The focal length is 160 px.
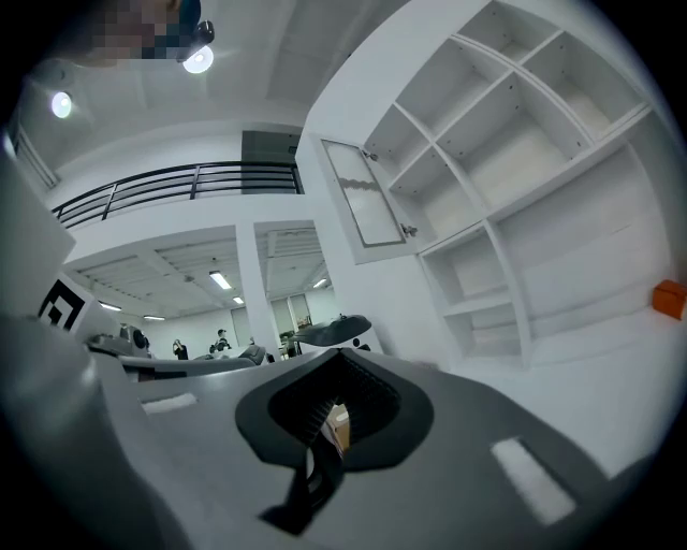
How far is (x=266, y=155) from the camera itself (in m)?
3.497

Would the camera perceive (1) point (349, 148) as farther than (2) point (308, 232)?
No

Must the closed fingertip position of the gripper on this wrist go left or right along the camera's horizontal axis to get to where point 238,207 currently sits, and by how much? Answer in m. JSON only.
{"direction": "left", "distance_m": 1.198}

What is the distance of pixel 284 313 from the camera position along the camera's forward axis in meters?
4.483

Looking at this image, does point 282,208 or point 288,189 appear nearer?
point 282,208

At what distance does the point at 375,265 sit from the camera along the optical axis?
3.900 feet

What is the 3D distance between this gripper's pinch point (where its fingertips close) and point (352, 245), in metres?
0.394

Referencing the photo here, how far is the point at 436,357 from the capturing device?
0.823m

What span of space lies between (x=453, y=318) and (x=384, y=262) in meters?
0.605

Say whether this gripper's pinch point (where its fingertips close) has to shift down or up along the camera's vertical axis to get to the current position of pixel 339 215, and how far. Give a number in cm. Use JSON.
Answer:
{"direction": "up", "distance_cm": 23.1}

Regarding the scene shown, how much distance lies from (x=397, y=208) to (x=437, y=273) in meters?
0.313

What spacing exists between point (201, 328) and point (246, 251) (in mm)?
3867

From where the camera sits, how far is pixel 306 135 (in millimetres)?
1832

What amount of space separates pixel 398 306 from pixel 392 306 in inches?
2.55

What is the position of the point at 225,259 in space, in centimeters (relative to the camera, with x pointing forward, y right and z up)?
(252.3, -205.4, 21.2)

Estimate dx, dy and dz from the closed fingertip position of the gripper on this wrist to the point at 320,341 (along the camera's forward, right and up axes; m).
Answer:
(0.822, -0.122, -0.367)

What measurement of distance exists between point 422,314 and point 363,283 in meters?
0.573

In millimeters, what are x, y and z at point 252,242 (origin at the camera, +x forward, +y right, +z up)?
(1631, -972, 318)

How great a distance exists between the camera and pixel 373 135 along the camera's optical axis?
0.665 meters

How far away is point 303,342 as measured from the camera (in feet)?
3.268

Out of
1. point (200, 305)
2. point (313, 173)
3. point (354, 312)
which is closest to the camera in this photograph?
point (354, 312)

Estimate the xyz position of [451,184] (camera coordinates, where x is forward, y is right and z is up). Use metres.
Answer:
(0.604, 0.498, 0.396)

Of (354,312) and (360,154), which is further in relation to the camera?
(354,312)

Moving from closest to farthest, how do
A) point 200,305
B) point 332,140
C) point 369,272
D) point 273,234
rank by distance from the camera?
point 332,140, point 369,272, point 273,234, point 200,305

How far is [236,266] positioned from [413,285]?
318.3cm

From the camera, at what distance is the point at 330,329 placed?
0.974m

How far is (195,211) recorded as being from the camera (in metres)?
1.387
